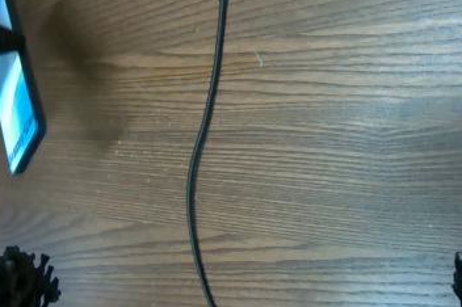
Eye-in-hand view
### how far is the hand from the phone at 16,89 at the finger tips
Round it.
31 centimetres.

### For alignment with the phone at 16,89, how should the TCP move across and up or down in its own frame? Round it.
19 centimetres to the left, then 4 centimetres down.

